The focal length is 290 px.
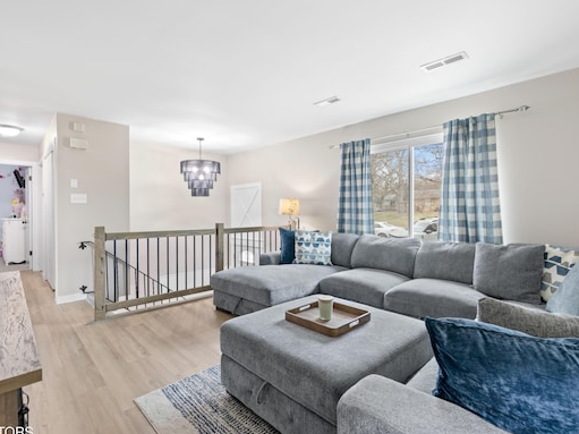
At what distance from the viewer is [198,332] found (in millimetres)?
2876

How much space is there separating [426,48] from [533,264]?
1.95 m

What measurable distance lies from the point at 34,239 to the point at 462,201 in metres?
7.14

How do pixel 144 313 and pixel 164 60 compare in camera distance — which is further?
pixel 144 313

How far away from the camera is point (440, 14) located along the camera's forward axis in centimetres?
187

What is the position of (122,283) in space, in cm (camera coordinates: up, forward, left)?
(-104, 465, 259)

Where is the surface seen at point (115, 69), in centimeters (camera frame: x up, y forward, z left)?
(131, 262, 155)

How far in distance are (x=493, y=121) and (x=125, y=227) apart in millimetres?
4839

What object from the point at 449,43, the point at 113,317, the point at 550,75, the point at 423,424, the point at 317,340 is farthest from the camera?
the point at 113,317

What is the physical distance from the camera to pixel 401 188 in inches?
153

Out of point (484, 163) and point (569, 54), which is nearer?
point (569, 54)

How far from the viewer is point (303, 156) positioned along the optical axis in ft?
16.6

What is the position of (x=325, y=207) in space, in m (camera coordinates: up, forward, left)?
(0.15, 4.70, -0.58)

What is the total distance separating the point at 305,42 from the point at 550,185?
2623 mm

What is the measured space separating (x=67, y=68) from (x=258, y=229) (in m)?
2.83

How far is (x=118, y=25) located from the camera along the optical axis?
199cm

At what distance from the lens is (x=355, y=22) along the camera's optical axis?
196 cm

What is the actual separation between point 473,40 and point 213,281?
329 centimetres

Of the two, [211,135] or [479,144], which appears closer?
[479,144]

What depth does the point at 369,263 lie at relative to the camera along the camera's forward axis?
11.8 ft

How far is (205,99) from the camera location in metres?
3.31

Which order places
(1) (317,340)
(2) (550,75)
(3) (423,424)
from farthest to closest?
(2) (550,75) → (1) (317,340) → (3) (423,424)

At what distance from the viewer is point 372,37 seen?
214 cm
